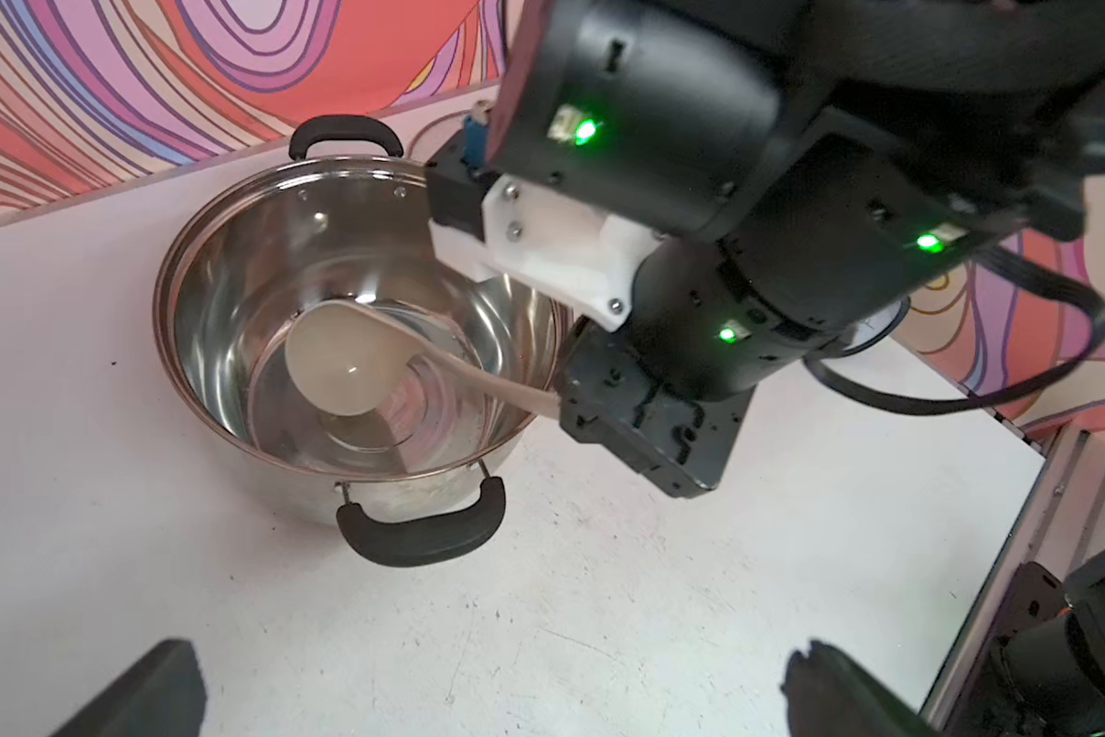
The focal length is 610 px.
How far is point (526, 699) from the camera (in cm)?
37.1
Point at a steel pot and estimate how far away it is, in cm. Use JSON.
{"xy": [313, 233], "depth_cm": 46.9}
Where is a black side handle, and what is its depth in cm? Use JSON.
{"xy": [343, 125], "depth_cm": 48.6}
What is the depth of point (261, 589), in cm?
38.2
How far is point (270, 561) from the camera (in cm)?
39.4
